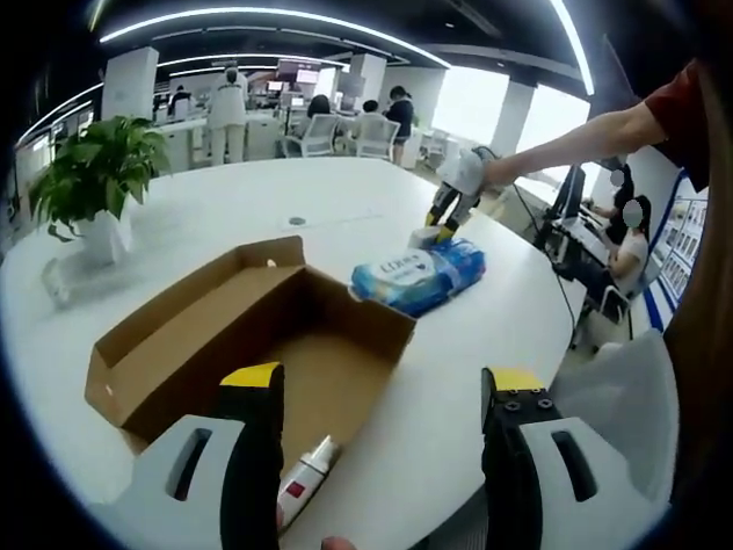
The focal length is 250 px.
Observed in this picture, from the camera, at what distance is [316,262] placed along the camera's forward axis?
44.9cm

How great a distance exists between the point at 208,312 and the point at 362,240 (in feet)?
1.183

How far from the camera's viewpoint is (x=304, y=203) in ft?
2.087

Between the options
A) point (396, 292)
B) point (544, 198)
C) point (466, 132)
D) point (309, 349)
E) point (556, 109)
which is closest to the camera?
point (309, 349)

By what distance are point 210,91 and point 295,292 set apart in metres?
2.844

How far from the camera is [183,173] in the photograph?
723 millimetres

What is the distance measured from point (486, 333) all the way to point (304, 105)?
3574 mm

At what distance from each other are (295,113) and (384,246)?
323.3cm

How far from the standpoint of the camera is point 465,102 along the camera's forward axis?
164.72 inches

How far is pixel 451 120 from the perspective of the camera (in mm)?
4561

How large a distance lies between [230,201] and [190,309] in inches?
16.59

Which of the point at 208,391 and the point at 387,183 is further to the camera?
the point at 387,183

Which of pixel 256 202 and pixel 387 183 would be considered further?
pixel 387 183

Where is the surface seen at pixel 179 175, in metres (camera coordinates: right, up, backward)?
(-0.745, 0.377, -0.700)

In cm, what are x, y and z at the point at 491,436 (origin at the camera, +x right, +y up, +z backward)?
(4.6, -6.2, -6.9)

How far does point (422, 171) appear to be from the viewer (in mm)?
4244

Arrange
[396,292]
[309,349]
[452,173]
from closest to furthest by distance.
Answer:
1. [309,349]
2. [396,292]
3. [452,173]

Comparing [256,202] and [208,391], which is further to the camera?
[256,202]

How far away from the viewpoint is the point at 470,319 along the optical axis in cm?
40.2

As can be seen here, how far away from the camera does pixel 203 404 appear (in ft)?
0.641

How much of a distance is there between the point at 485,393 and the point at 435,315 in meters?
0.309

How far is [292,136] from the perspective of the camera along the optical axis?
8.512 feet

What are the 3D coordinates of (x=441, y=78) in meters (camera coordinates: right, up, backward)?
(1.749, 4.715, -4.302)
